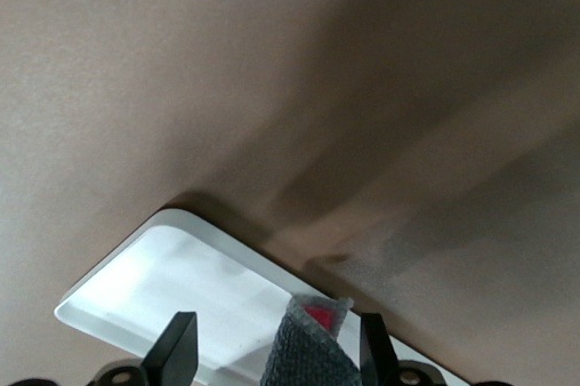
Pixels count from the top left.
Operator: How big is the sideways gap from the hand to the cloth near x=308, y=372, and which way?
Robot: 1.1cm to the right
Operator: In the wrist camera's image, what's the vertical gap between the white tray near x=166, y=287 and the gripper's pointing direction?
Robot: 0.8cm up
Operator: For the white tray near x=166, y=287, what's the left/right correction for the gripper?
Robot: 5.0cm to the left
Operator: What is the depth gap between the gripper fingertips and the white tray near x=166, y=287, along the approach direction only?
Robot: Approx. 2.6cm
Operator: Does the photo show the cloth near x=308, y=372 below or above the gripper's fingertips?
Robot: Below
